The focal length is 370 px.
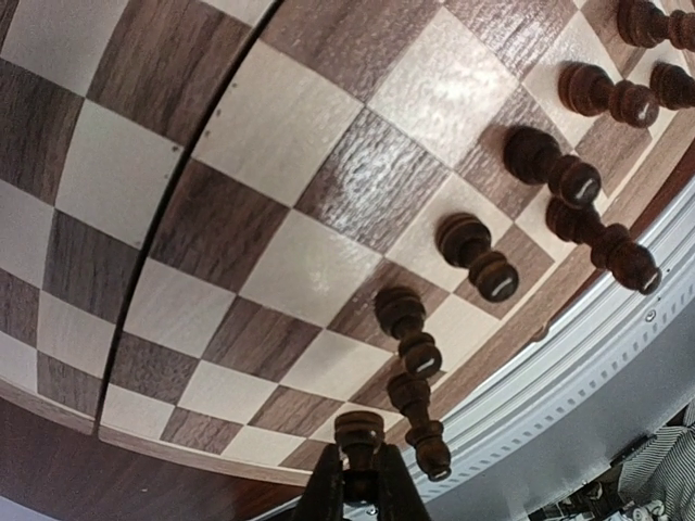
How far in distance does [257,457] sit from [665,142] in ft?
0.72

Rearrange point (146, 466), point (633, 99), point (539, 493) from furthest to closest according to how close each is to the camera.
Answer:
point (539, 493) → point (146, 466) → point (633, 99)

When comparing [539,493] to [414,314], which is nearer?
[414,314]

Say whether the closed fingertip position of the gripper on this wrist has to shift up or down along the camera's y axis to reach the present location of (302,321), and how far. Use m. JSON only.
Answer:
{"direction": "up", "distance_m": 0.037}

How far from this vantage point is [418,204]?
9.5 centimetres

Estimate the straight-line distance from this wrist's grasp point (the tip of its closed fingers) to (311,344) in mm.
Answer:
40

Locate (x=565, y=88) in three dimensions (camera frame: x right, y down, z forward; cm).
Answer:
(5.7, -5.0, 8.0)

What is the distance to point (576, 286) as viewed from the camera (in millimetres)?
130

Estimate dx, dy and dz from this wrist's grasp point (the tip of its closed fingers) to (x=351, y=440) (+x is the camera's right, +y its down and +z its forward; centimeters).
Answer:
(-0.3, -0.5, 0.3)

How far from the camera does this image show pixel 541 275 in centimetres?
12.2

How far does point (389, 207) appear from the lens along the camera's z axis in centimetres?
9.4

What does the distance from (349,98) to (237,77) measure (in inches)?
0.99

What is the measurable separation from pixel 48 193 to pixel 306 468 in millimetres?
164

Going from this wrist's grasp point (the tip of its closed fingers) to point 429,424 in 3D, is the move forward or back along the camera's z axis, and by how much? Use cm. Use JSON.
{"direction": "forward", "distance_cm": 2.6}

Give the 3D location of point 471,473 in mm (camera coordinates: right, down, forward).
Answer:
(101, 178, 276)

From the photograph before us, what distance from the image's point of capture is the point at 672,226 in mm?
161

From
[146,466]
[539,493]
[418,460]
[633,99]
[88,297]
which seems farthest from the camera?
[539,493]

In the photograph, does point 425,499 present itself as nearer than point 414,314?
No

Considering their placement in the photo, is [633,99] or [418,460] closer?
[633,99]

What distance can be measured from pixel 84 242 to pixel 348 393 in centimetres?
10.5

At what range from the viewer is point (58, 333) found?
9.3cm

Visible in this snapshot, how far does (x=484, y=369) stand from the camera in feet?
0.48

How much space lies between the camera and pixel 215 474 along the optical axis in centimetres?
20.6

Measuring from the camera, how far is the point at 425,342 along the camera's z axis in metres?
0.10

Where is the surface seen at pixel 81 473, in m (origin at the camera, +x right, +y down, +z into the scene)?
(-0.205, 0.151, 0.190)

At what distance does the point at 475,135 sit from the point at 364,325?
66 mm
